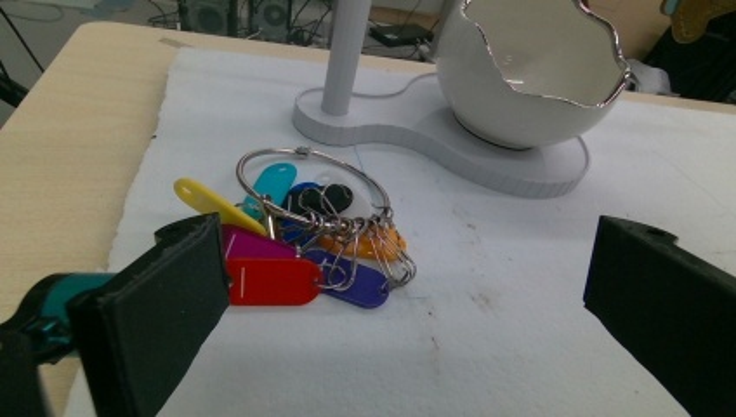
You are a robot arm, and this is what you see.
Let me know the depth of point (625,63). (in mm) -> 268 millimeters.
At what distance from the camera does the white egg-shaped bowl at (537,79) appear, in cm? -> 32.7 centimeters.
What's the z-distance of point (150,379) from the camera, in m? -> 0.061 meters.
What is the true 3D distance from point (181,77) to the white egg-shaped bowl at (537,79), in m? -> 0.294 meters.
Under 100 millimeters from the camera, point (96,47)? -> No.
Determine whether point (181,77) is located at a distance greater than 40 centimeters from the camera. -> No.
